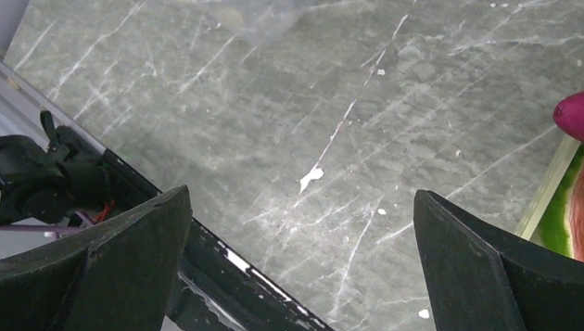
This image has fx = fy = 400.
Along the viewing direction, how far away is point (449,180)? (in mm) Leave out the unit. 382
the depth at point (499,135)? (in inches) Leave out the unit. 14.3
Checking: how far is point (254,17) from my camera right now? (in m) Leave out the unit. 0.460
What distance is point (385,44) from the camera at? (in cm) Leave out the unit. 40.4
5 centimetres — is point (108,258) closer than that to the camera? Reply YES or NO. NO
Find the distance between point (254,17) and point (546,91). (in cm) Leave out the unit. 31.5
